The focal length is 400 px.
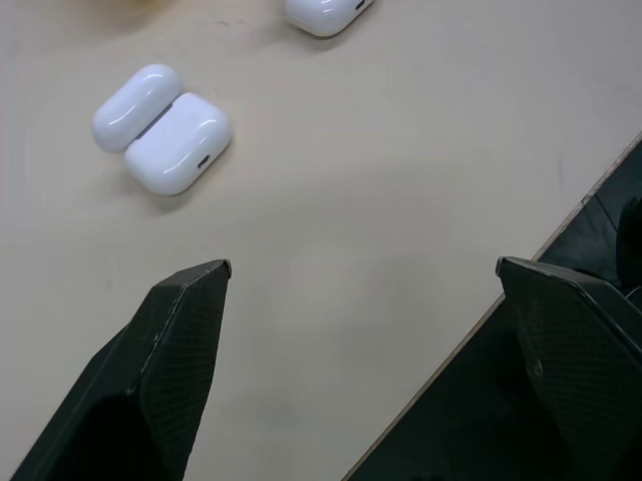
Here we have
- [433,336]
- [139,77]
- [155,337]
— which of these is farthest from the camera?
[139,77]

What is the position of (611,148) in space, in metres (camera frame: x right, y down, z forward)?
(0.112, -0.037, 0.150)

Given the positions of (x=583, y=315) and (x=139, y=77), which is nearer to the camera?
(x=583, y=315)

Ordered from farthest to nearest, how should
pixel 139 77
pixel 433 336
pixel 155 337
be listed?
pixel 139 77 > pixel 433 336 > pixel 155 337

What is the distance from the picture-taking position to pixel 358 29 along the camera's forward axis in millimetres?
192

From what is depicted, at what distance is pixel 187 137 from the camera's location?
0.170 m

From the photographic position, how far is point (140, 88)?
0.595ft

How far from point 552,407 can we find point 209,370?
69 mm

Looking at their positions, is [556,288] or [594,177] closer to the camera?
[556,288]

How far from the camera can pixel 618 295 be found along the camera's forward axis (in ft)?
0.226

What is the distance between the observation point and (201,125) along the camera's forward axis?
0.169m

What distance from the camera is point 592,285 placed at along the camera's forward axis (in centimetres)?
7.1

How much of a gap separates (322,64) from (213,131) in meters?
0.063

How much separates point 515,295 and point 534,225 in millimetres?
64

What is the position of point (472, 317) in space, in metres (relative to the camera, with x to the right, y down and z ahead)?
(0.051, 0.025, 0.132)

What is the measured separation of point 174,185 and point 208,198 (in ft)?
0.055

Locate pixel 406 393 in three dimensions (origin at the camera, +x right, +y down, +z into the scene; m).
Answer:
(0.028, 0.049, 0.128)

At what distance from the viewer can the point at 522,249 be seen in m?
0.142

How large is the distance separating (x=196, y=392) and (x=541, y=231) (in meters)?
0.128

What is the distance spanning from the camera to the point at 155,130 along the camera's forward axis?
0.175m

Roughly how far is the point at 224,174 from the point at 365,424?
0.385 ft

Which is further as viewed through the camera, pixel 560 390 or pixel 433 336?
pixel 433 336

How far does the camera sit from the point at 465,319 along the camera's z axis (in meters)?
0.132
